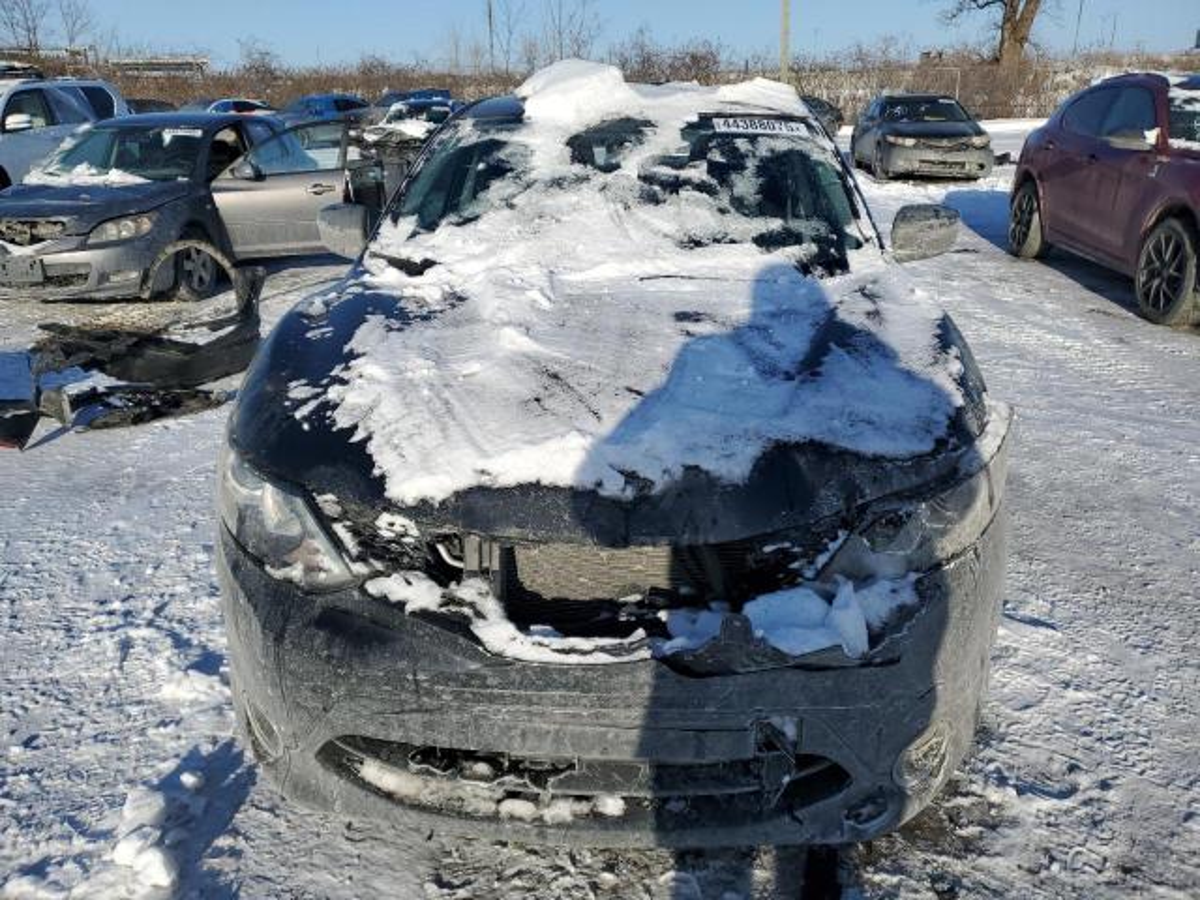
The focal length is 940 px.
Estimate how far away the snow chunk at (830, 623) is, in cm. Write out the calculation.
Edge pixels: (748, 603), (916, 603)
True size ≈ 32.8 cm
Size in the image = 916 - 748 = 168 px
Distance from the camera = focal length * true size / size in the image = 940 * 32.8 / 168 = 183.5 cm
